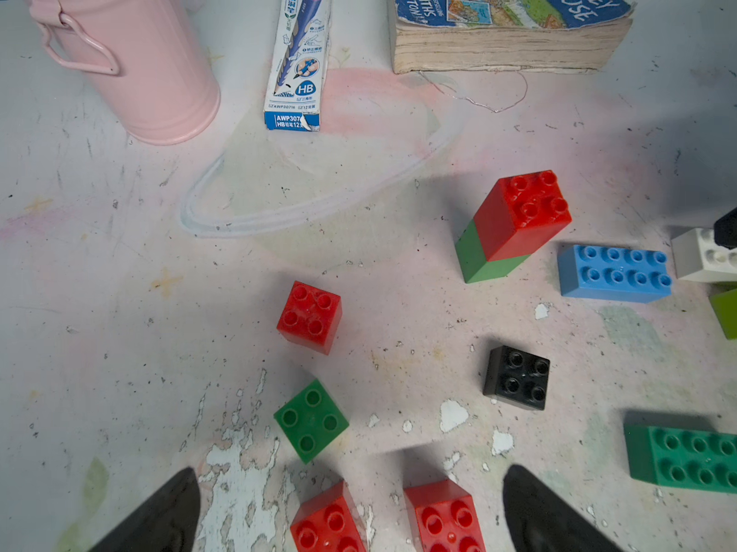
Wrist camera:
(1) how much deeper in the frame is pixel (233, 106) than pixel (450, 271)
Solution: Around 0.045 m, I think.
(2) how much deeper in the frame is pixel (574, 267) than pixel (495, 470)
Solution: Around 0.031 m, I think.
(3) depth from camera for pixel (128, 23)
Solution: The depth is 0.198 m.
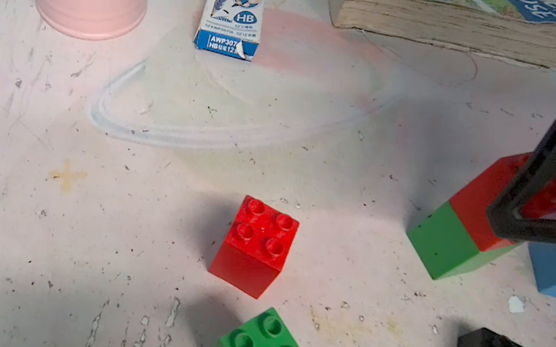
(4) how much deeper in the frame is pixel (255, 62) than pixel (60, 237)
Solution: Around 0.134 m, I think.
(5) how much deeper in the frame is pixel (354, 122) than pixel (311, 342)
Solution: Around 0.108 m, I think.
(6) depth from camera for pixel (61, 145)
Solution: The depth is 0.261 m.
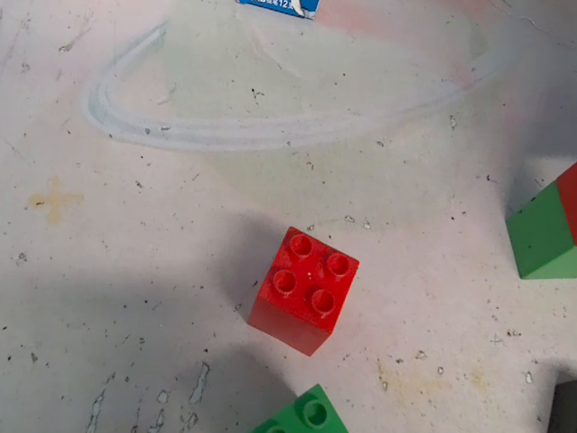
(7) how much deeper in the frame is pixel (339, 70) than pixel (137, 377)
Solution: Around 0.087 m, I think.
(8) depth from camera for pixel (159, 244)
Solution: The depth is 0.228 m.
